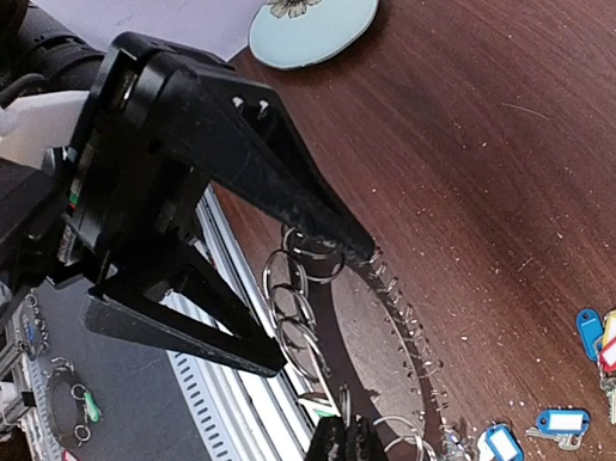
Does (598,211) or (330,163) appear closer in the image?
(598,211)

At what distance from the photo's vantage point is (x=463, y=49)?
1.377ft

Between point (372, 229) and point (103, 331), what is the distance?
1.023 ft

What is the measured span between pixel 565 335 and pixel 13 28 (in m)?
0.43

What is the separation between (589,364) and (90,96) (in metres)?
0.39

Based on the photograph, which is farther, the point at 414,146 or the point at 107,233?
the point at 414,146

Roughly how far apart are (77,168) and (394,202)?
33.4cm

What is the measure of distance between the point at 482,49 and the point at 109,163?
439 millimetres

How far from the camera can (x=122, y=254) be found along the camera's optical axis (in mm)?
144

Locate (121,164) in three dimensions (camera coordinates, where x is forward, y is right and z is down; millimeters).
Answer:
(112, -56, -19)

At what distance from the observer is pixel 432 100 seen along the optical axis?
420 millimetres

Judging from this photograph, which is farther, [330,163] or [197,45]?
[197,45]

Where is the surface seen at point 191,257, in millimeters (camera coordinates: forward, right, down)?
(173, -51, 12)

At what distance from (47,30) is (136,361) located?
46.0 cm

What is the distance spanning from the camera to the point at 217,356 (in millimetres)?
141

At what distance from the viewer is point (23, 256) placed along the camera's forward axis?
0.08 meters

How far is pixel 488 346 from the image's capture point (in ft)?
1.08

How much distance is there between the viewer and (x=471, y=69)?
1.341ft

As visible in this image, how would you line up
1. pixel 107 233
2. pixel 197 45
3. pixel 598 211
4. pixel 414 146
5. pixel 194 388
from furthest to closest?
pixel 197 45 → pixel 194 388 → pixel 414 146 → pixel 598 211 → pixel 107 233

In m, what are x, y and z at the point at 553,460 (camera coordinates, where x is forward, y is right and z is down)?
(0.275, 0.212, 0.209)

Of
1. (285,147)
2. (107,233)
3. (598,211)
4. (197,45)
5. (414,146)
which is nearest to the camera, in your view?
(107,233)

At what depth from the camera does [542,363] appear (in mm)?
305

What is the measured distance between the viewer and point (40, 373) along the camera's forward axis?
594mm
